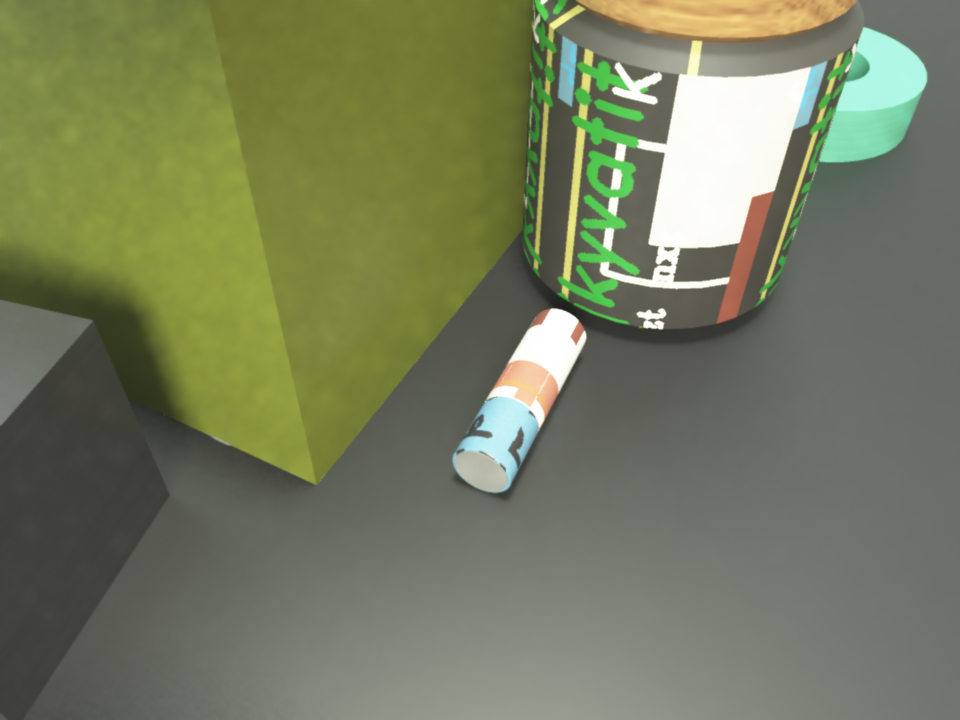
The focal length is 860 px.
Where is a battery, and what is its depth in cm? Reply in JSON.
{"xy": [519, 402], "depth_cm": 19.6}
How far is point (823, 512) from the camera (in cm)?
19.2
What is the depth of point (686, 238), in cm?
20.3
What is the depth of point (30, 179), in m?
0.17
